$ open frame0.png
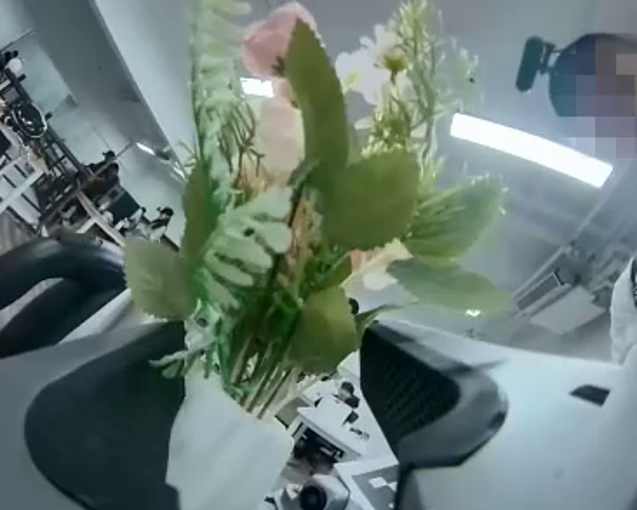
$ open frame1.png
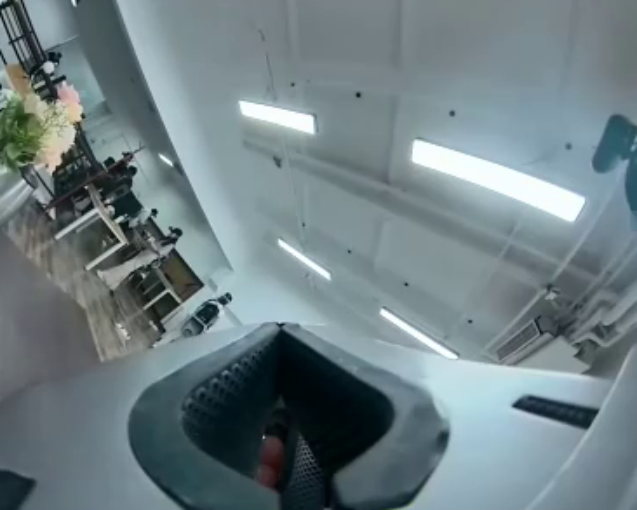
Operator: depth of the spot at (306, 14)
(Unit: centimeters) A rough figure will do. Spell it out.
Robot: two hundred ten centimetres
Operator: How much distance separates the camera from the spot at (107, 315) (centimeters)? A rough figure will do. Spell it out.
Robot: two hundred sixty centimetres
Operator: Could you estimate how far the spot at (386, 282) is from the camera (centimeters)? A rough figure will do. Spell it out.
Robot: four hundred seventeen centimetres
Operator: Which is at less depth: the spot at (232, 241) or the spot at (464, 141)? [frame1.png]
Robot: the spot at (464, 141)
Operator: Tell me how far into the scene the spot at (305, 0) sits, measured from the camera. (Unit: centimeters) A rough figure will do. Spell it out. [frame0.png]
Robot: one hundred ninety centimetres
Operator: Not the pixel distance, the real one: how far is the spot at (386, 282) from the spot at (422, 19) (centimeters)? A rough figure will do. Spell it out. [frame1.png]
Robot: three hundred forty-four centimetres
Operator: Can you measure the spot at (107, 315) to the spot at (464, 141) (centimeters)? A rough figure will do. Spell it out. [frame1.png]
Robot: four hundred twenty-six centimetres
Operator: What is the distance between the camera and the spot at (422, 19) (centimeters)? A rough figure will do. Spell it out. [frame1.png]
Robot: one hundred sixty-one centimetres
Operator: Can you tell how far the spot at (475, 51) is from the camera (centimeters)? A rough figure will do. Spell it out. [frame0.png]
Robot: one hundred sixty-seven centimetres
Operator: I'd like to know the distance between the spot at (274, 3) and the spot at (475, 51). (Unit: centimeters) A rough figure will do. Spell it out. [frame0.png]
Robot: two hundred thirteen centimetres
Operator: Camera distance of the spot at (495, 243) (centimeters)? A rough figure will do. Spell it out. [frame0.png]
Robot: three hundred five centimetres
